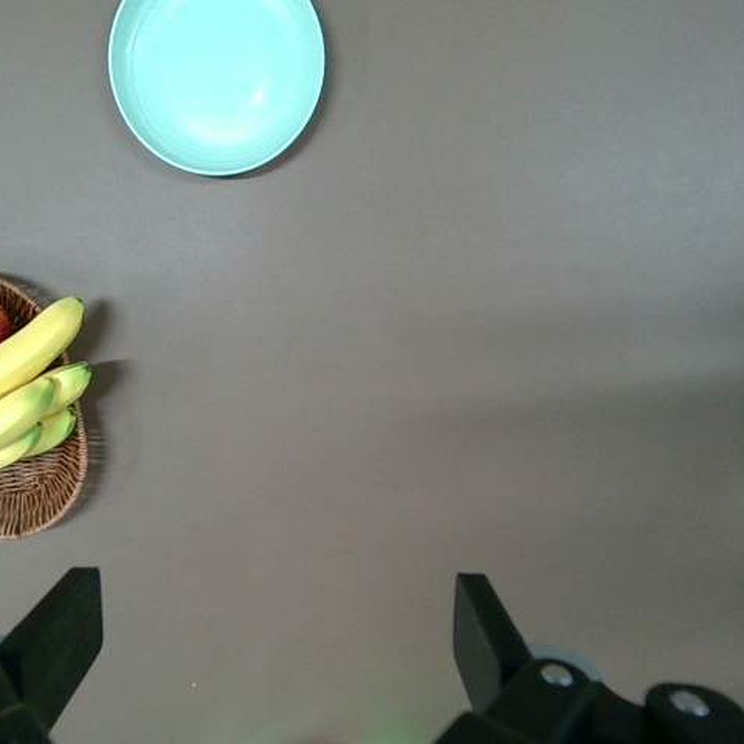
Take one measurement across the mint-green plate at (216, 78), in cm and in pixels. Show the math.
True span ≈ 19.4 cm
Edges: (112, 87), (321, 87)
Span in pixels = 321 - 112 = 209 px
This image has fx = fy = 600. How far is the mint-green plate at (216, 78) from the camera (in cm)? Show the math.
Distance = focal length * true span / span in pixels = 600 * 19.4 / 209 = 55.7 cm
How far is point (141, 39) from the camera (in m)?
0.556
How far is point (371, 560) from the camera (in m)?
0.649
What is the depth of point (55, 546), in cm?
66.6
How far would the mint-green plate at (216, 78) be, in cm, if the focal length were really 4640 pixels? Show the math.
Distance = focal length * true span / span in pixels = 4640 * 19.4 / 209 = 430.7 cm
